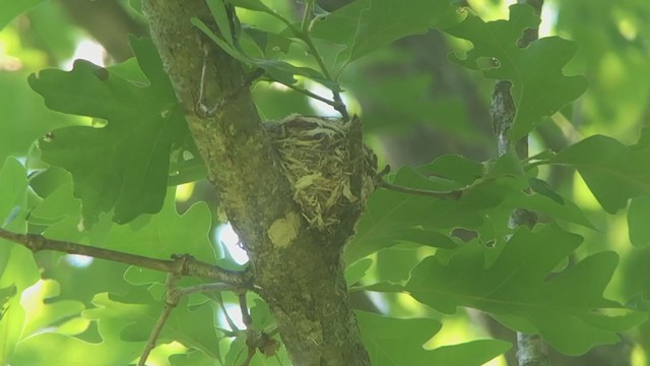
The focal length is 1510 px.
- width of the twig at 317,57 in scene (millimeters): 4
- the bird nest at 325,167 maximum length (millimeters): 75
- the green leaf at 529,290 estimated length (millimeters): 151
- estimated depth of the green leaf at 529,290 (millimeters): 961
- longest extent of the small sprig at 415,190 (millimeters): 54
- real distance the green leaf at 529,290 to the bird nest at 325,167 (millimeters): 153
